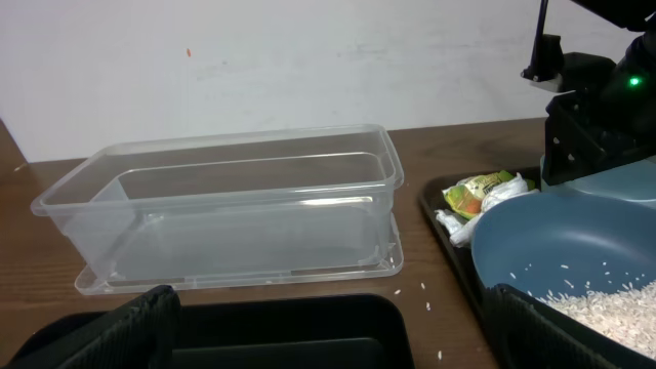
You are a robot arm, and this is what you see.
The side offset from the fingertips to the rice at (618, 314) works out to 22.3 centimeters to the right.
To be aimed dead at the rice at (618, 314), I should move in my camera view down.
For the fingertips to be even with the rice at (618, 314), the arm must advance 11.5 centimeters.
